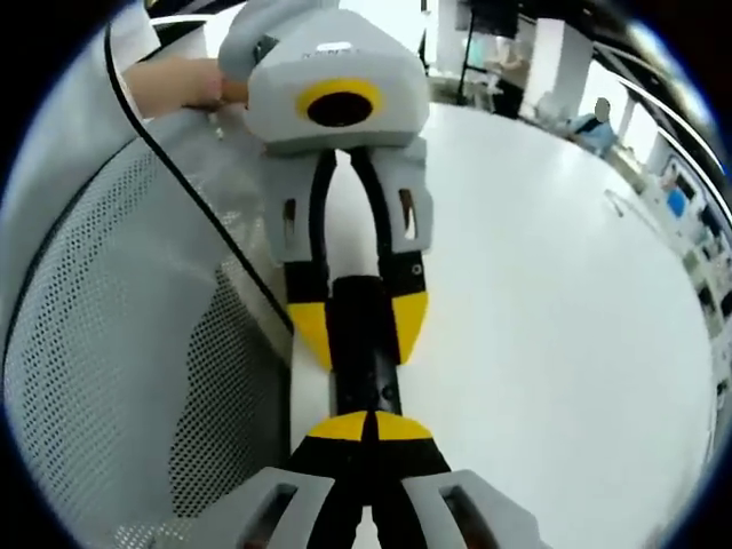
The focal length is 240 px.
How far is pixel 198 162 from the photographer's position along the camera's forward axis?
134mm

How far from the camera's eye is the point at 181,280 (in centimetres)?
14.4

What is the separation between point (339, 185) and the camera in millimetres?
258

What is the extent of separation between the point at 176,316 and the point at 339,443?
0.146 metres

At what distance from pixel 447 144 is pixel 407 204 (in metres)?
0.317

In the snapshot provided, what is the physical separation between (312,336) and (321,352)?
0.012 metres

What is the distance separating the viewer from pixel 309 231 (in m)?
0.119

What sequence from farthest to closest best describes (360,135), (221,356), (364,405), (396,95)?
(221,356)
(364,405)
(360,135)
(396,95)

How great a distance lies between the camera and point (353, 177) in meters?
0.268

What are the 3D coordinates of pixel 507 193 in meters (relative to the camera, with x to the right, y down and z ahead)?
(0.184, -0.133, 0.262)

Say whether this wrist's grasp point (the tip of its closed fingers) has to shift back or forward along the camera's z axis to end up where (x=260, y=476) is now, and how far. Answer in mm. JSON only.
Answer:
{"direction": "back", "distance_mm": 82}

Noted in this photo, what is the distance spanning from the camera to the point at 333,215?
0.751 ft

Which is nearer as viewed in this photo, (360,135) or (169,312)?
(360,135)

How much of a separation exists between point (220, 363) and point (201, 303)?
48 mm

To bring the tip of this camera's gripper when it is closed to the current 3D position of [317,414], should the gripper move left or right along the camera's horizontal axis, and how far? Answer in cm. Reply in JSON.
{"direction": "left", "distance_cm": 4.2}

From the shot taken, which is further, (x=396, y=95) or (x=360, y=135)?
(x=360, y=135)

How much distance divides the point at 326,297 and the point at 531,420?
16.3 cm

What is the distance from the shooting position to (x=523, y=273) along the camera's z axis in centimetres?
19.2

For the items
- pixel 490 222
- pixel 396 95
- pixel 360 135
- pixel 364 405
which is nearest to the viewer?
pixel 396 95

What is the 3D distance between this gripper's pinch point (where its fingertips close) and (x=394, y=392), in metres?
0.005

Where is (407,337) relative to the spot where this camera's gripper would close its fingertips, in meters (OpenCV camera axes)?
(0.011, -0.031, 0.007)

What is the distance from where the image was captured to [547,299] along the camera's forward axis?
17.7 cm

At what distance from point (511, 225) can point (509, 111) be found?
2.263 metres

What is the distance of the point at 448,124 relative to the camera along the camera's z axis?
0.407 m

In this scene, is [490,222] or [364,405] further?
[490,222]

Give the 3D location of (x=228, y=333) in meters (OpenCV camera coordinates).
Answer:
(-0.111, 0.031, 0.168)

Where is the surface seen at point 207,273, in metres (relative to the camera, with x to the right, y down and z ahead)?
(-0.132, -0.017, 0.168)
